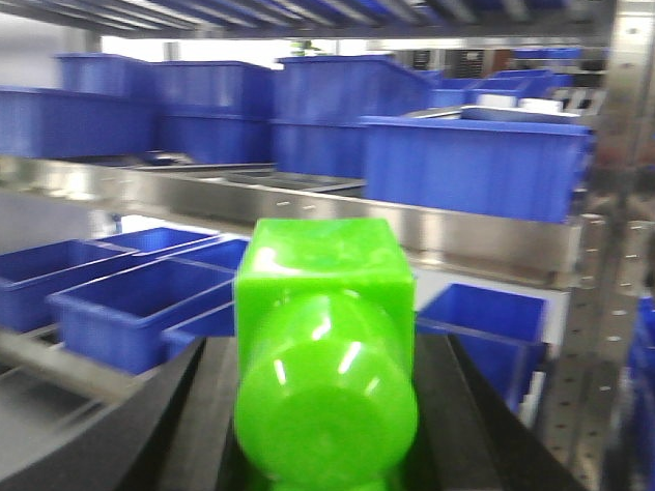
- What is the true 3D distance from the bright green block at (324, 298) to point (506, 193)? Reply in plain English.
- The straight-line distance between the bright green block at (324, 298) and point (506, 193) is 845mm.
- How far back from the lens is point (651, 19)? Reply in plain English.
- Measured from the camera, point (651, 19) is 696mm away.
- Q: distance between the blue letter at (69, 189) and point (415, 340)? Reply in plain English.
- I can't find the blue letter in this picture.
- Report the depth value at point (423, 440). Reply in plain English.
- Point (423, 440) is at a depth of 88mm.
